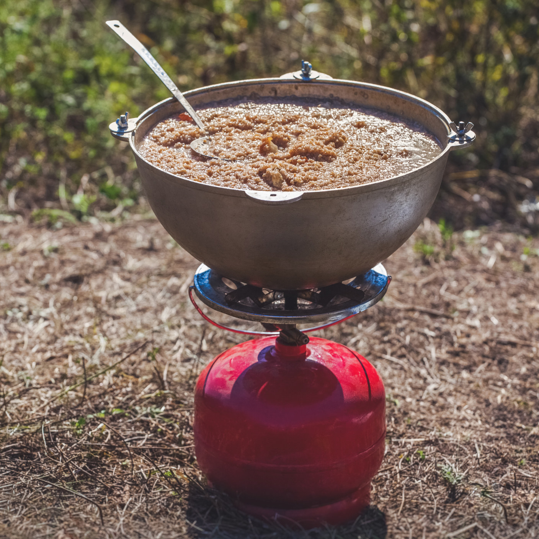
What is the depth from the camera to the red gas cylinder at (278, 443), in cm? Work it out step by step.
Edge pixels: (194, 431), (385, 431)
Actual size across the line of sight ≈ 21.3 cm
Apparent size = 385 − 194 = 191 px
Focal length ≈ 1340 px
Distance from the camera = focal length × actual size / apparent size = 1340 × 21.3 / 191 = 149.4 cm
